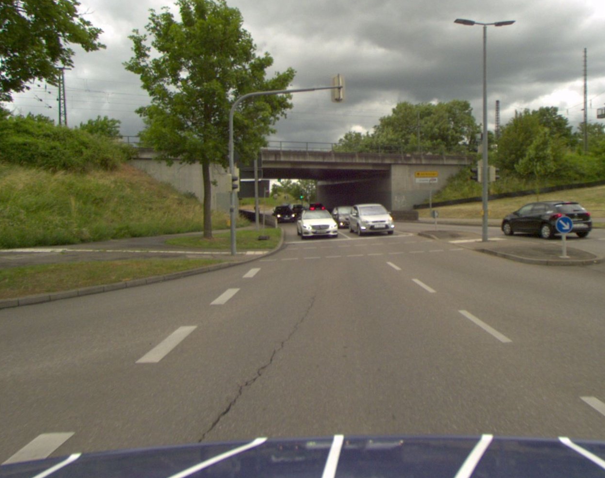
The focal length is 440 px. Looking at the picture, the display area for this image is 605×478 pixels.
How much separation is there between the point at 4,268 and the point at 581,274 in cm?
1497

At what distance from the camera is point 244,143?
19.7 meters

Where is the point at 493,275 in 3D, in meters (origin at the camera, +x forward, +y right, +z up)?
(10.10, 4.58, -0.87)

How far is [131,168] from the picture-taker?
33.8 metres

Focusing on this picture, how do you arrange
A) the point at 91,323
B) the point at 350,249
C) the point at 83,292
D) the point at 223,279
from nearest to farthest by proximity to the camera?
the point at 91,323 → the point at 83,292 → the point at 223,279 → the point at 350,249

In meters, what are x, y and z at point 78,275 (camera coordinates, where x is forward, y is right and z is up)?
(11.30, -5.38, -0.85)

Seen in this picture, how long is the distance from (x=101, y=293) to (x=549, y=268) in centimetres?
1007

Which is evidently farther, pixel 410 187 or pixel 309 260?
pixel 410 187

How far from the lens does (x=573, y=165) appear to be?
40629 millimetres

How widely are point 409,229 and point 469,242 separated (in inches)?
387

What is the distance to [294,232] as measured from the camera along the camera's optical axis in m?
28.7

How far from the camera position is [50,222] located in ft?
64.1

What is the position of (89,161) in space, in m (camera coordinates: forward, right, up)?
(30.63, -14.05, 5.24)

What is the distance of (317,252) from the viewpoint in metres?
16.9

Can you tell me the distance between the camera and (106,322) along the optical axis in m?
7.58

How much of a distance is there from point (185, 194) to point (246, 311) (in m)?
30.6

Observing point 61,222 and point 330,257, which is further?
point 61,222

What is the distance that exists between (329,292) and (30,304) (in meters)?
5.67

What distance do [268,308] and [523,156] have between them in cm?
3854

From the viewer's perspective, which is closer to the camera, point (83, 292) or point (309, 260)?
point (83, 292)

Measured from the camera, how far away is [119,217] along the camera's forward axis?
2406 centimetres

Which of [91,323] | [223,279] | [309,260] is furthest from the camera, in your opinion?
[309,260]

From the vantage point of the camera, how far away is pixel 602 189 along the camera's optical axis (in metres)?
37.0
